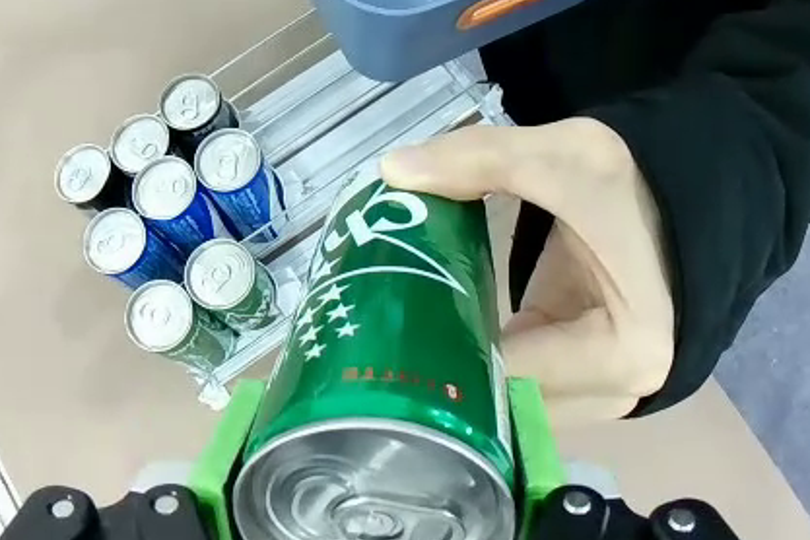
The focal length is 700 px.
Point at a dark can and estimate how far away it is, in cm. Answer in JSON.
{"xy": [199, 111], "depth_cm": 55.0}
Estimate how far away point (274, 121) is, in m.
0.675
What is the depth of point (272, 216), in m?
0.586
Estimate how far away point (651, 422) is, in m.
0.565
